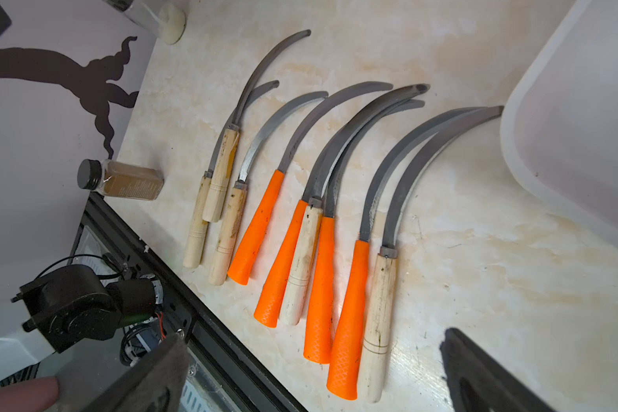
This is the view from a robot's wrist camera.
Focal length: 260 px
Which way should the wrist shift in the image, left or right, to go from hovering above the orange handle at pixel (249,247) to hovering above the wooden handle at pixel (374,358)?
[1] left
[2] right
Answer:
2
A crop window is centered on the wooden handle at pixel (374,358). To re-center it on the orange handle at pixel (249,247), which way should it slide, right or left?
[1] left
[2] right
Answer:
1
